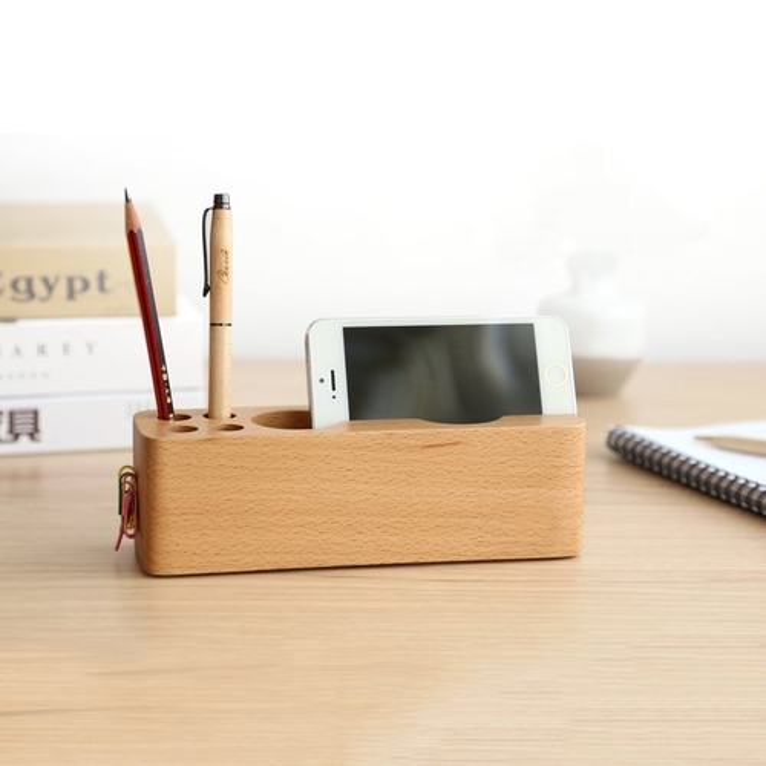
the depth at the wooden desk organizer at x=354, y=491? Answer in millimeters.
882 millimeters
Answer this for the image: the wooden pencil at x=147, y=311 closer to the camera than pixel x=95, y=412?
yep
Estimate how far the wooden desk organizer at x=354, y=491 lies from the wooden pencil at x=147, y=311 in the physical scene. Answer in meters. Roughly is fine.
0.13 meters
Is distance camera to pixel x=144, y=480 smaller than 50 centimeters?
nope
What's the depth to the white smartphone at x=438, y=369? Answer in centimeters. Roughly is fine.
92 centimeters
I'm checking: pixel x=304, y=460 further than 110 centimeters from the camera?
nope
